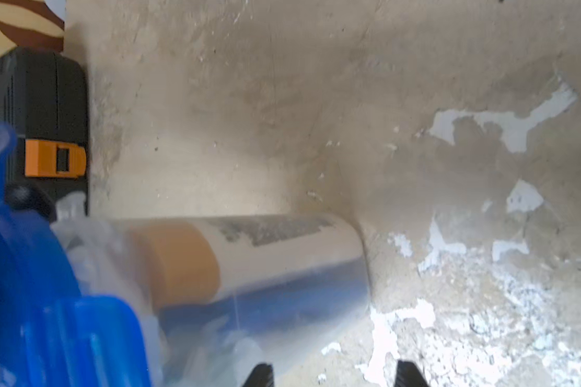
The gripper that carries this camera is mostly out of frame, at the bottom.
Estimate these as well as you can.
Sideways move to line up with the jar seen at (266, 261), please.
2.7cm to the left
How far is the jar seen at (266, 261) beyond where the jaws currently end, along the gripper axis?
5.0cm
